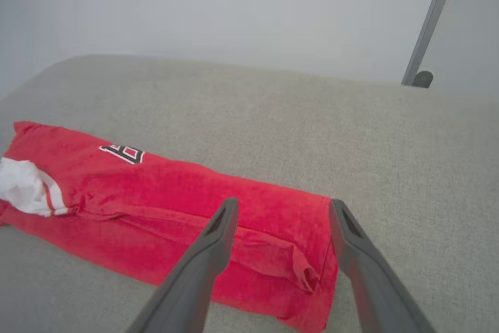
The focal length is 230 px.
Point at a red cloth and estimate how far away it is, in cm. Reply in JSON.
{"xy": [143, 198], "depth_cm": 23.0}
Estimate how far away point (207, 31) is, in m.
0.59
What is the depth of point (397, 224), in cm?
22.3
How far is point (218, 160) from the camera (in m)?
0.28
